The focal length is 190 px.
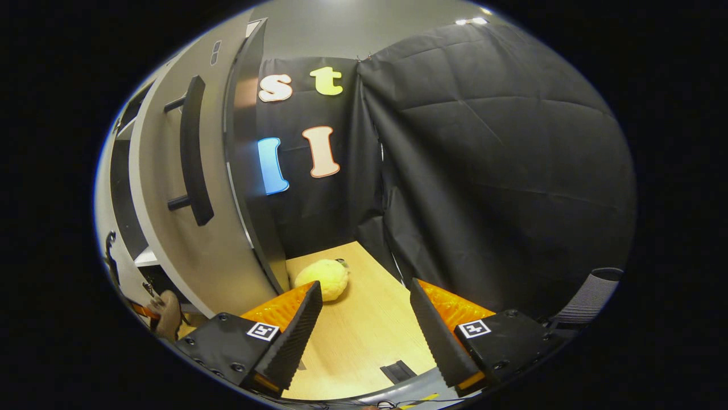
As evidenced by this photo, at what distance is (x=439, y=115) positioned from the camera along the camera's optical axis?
0.57 m

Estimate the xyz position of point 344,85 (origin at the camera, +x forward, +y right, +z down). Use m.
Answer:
(0.874, -0.119, -0.881)

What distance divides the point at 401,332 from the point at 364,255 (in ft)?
1.52

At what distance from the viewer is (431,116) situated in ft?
1.98

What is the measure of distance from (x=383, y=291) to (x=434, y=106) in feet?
2.67

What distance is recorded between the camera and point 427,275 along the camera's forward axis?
819 mm

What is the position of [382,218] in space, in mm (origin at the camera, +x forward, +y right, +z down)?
(1064, 110, 62)

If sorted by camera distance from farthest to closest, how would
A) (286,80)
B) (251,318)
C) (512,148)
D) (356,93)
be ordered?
(356,93)
(286,80)
(512,148)
(251,318)

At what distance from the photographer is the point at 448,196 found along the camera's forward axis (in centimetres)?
69.6

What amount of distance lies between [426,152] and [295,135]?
63.9 centimetres

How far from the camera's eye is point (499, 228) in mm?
526

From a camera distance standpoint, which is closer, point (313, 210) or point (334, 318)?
point (334, 318)

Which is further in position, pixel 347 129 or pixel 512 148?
pixel 347 129

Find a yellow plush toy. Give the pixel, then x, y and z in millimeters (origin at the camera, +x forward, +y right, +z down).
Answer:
(323, 277), at (520, -128, 244)

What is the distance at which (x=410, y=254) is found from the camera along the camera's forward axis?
0.89 metres

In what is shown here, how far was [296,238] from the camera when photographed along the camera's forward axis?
883 mm

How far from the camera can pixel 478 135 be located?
48.1 centimetres

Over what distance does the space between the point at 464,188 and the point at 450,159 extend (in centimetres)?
14.3
